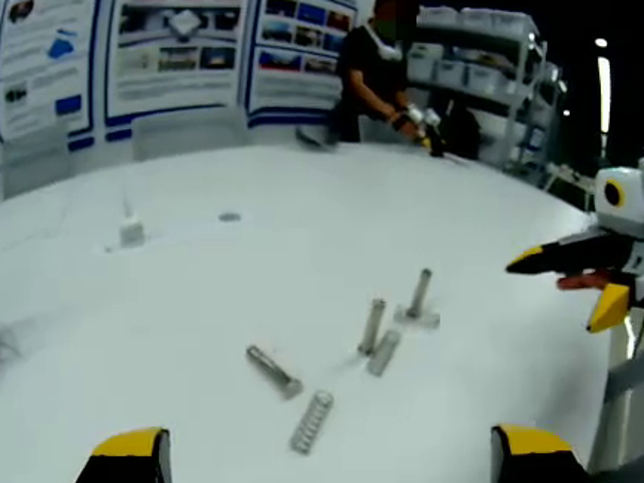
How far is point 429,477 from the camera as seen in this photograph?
17.0 cm

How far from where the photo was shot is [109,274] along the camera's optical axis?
344mm

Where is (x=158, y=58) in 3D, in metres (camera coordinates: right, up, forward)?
(-1.030, 1.214, 1.585)

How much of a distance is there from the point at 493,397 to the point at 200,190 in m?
0.64

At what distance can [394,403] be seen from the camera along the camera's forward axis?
233 mm

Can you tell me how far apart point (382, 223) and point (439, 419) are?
0.40 metres

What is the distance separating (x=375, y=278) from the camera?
40.4 centimetres

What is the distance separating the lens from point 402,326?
0.32 metres

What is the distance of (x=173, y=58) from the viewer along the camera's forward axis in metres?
1.65

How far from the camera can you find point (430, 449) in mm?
193

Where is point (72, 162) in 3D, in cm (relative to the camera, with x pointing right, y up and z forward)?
(-156.1, 56.5, 149.4)

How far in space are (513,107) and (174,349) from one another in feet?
7.91

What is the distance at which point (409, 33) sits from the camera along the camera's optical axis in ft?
8.12

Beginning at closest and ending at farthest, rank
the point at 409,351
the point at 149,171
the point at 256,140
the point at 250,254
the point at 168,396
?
the point at 168,396
the point at 409,351
the point at 250,254
the point at 149,171
the point at 256,140

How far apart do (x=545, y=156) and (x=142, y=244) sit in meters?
4.36

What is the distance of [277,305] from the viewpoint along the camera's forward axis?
334mm

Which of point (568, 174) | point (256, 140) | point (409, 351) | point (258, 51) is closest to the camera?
point (409, 351)

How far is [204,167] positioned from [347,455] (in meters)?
0.80

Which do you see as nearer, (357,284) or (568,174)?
(357,284)

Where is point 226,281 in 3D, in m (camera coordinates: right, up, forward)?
(-0.113, -0.046, 0.361)

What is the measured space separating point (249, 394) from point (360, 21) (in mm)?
3074

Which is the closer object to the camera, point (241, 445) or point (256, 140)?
point (241, 445)

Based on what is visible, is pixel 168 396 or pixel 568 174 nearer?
pixel 168 396
